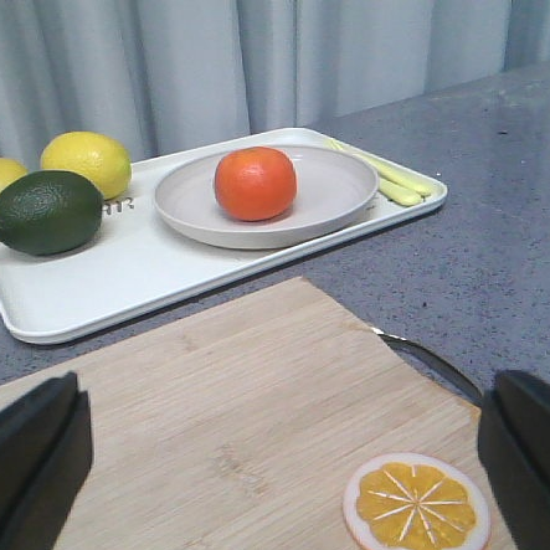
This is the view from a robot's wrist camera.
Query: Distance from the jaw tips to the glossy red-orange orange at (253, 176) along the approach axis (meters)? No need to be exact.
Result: Estimated 0.38 m.
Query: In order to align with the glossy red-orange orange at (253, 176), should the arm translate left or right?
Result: Left, no doubt.
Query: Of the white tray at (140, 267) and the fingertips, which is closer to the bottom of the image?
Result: The fingertips are nearer the bottom of the image than the white tray at (140, 267).
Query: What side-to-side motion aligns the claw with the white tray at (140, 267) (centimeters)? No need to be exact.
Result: Just about 10 cm left.
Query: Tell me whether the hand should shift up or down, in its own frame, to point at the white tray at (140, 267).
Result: It's down.
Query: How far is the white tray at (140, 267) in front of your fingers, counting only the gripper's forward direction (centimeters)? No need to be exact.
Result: I'd say 34 cm.
